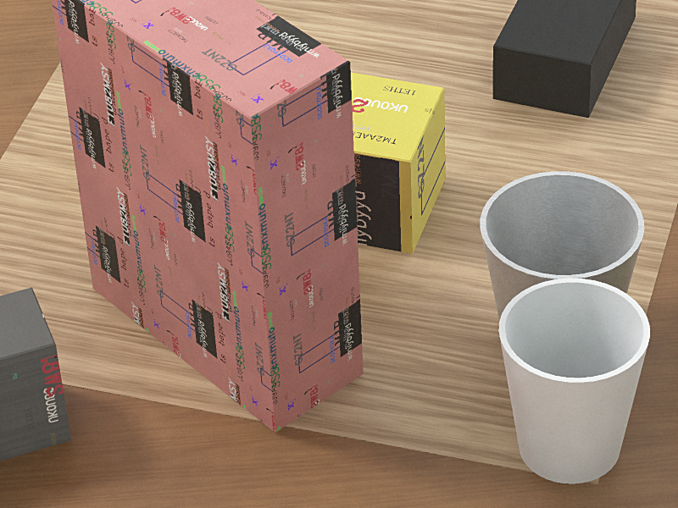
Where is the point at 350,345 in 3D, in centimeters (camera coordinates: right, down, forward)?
(0.6, 4.8, 124.8)

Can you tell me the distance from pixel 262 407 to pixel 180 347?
2.64 inches

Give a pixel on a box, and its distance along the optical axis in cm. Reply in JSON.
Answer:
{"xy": [219, 190], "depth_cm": 115.7}

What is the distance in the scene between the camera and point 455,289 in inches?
51.84

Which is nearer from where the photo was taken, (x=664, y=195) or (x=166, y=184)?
(x=166, y=184)

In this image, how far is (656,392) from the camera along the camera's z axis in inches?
49.33

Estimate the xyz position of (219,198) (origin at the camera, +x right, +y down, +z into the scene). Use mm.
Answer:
(-58, -27, 1162)

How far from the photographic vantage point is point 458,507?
1.198m

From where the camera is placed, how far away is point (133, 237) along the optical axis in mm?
1256

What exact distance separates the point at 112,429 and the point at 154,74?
0.673ft

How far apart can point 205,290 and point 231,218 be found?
2.82 inches

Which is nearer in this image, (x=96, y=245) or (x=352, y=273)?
(x=352, y=273)

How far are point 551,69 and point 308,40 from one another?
0.302 m

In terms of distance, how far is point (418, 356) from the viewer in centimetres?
127.9

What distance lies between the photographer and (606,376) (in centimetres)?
114.5

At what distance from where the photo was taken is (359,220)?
1335mm

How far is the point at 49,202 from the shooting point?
4.543 ft
